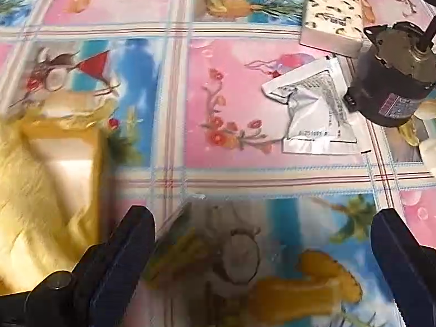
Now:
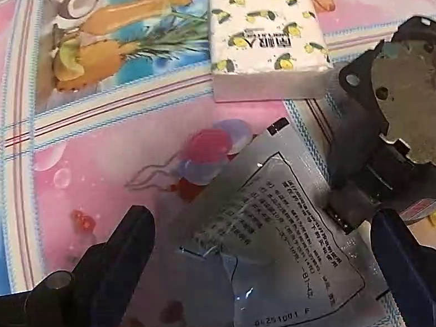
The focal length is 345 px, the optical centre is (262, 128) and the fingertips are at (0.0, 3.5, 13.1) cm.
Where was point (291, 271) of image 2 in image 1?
[321, 121]
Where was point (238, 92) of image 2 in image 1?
[314, 41]
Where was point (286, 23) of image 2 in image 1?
[345, 16]
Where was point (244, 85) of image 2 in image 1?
[318, 37]
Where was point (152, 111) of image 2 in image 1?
[265, 38]
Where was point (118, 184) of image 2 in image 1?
[241, 64]
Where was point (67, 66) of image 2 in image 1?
[215, 5]
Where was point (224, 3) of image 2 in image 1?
out of view
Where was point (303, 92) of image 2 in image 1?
[346, 51]
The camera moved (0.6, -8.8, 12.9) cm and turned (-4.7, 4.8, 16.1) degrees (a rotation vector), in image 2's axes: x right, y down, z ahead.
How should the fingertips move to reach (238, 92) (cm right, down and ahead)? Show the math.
Same point in image 1: (314, 41)
Lens distortion: small
Without the rotation = (314, 41) rotated by (4.7, -4.8, -16.1) degrees = (255, 4)
Parallax in y = 4 - 92 = -88 px
Pixels from centre = 4 - 128 = -124 px
Depth = (focal length * move down - pixels from centre * move ahead) / parallax = (345 * (-8.8) - (-124) * 12.9) / (-88) = (-3036 - (-1599.6)) / (-88) = -1436.4 / (-88) = 16.3 cm
Right of the camera = (x - centre x) * depth / focal length = (238 - 262) * 16.3 / 345 = -1.1 cm
Down from the camera = (y - centre y) * depth / focal length = (92 - 128) * 16.3 / 345 = -1.7 cm
Offset = (right, down, depth) - fingertips = (-1.1, -1.7, 16.3) - (0.0, 3.5, 13.1) = (-1.1, -5.2, 3.2) cm
If I closed now, would that point be between the fingertips? no
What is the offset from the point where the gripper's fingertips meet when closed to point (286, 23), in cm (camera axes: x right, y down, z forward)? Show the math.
Same point in image 1: (345, 16)
Lens distortion: too large to triangulate
Depth ≈ 15.8 cm
Right of the camera = (x - centre x) * depth / focal length = (286 - 262) * 15.8 / 345 = 1.1 cm
Down from the camera = (y - centre y) * depth / focal length = (23 - 128) * 15.8 / 345 = -4.8 cm
Offset = (right, down, depth) - fingertips = (1.1, -4.8, 15.8) - (0.0, 3.5, 13.1) = (1.1, -8.3, 2.7) cm
If I closed now, would that point be between the fingertips? no
